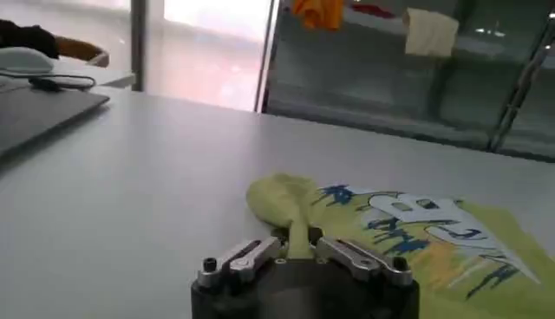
farther target (the spot at pixel 529,74, the spot at pixel 167,294)	the spot at pixel 529,74
Euclidean distance the spot at pixel 412,81 to the spot at pixel 308,113	74.2 cm
Distance (the spot at pixel 94,202, the spot at pixel 529,74)	140.8 cm
the spot at pixel 308,113 camera depth	114.1 cm
the spot at pixel 453,143 distance to camera	134.8 cm
